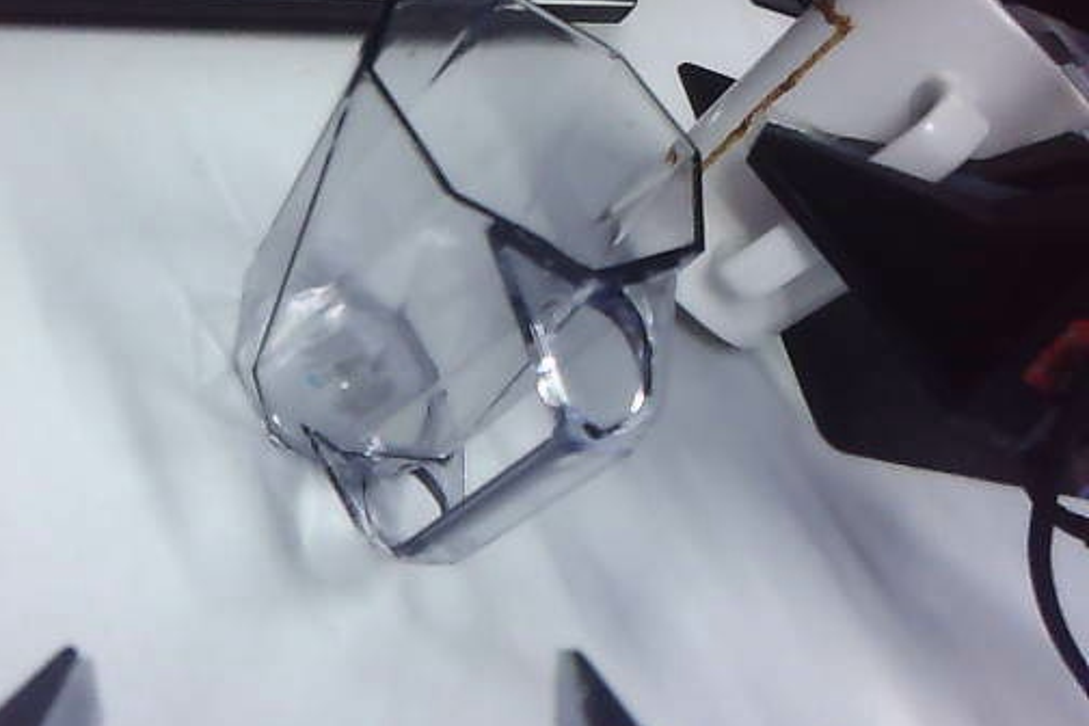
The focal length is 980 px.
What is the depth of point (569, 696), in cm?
9.3
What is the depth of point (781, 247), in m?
0.286
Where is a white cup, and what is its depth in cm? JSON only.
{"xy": [908, 61], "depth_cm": 26.1}
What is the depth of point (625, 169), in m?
0.231
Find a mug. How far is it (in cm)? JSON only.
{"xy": [480, 236], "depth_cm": 17.2}
